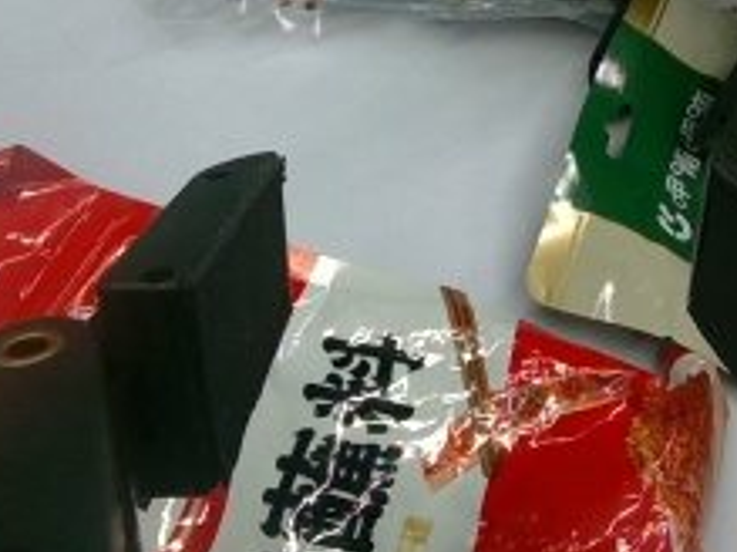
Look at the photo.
* **pixel (240, 540) observed depth:** 160mm
* **pixel (18, 183) observed depth:** 203mm
* **pixel (136, 395) observed depth:** 79mm
* **pixel (641, 533) observed depth:** 142mm
* **pixel (459, 112) observed depth:** 251mm
* **pixel (688, 247) observed depth:** 198mm
